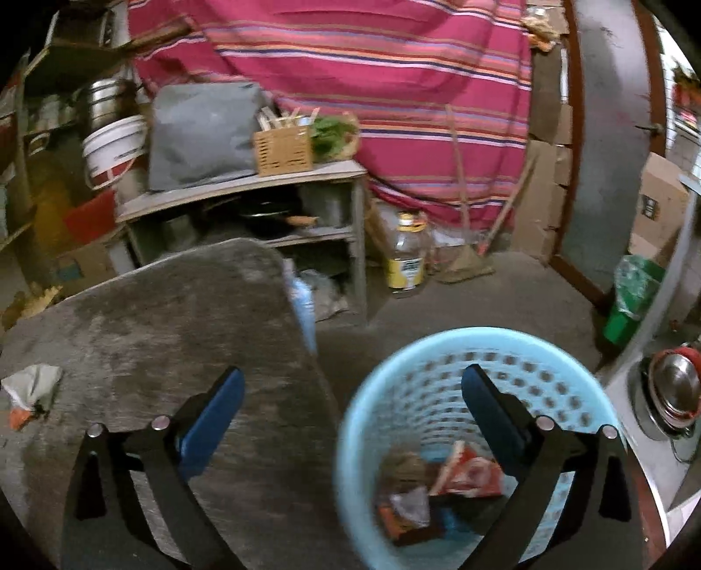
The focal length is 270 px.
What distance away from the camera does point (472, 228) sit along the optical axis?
1281 mm

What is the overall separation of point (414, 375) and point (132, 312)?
378mm

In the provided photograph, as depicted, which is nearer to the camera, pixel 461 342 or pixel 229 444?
pixel 229 444

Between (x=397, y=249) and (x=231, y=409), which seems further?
(x=397, y=249)

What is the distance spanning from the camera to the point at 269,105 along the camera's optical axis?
2.286ft

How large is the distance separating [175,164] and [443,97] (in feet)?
3.61

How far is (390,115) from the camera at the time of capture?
936mm

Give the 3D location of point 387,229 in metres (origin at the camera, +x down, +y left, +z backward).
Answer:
(-0.246, -0.153, -1.118)

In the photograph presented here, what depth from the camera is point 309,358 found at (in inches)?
10.38

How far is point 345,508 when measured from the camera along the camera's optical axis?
0.390 feet

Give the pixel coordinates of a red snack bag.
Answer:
(469,475)

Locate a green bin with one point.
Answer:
[631, 302]

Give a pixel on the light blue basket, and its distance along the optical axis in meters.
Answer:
[359,421], 0.170 meters

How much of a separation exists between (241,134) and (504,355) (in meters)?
0.79

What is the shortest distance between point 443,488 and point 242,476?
247 millimetres

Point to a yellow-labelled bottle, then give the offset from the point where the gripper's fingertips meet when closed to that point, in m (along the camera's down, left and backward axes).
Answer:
(407,258), offset (-0.149, -0.214, -0.893)

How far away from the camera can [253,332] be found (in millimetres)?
258

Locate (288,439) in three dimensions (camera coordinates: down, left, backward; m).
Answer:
(0.107, 0.045, -0.165)

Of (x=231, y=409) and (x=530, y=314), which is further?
(x=530, y=314)

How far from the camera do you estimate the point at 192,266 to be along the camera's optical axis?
0.37 metres

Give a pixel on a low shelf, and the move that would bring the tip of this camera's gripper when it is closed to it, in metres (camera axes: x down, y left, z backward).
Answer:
[245, 188], offset (-0.297, 0.280, -0.508)

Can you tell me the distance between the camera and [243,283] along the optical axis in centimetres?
32.6
